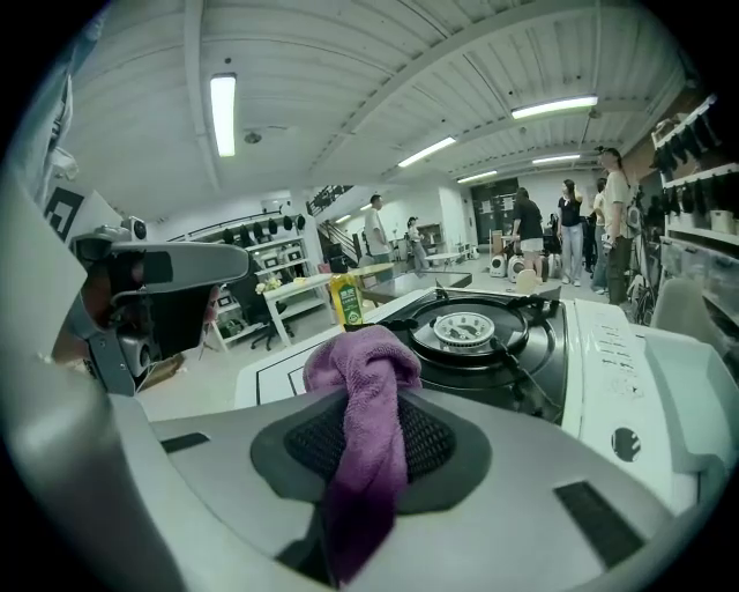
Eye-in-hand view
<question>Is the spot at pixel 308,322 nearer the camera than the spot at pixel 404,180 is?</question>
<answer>Yes.</answer>
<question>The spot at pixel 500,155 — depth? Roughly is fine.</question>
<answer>314 centimetres.</answer>
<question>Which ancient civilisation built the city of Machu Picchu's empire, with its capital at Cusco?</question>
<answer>The Inca civilisation built that empire.</answer>
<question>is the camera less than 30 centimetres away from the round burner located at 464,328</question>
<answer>Yes.</answer>
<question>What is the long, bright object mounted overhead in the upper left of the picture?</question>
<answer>A ceiling light</answer>
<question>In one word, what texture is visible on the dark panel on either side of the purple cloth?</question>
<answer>Mesh</answer>
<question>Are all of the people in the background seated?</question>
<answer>No, several are standing.</answer>
